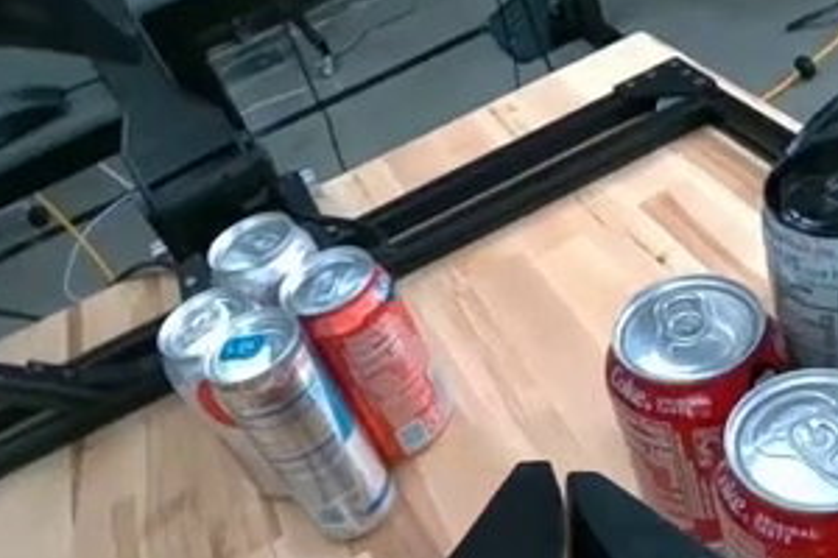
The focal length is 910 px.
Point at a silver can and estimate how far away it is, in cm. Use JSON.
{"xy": [275, 389], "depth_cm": 44.2}
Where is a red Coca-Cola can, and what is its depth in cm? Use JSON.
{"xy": [691, 355], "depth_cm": 31.0}
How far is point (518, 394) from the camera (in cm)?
56.0
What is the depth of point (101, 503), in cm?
59.8
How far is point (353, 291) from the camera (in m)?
0.47
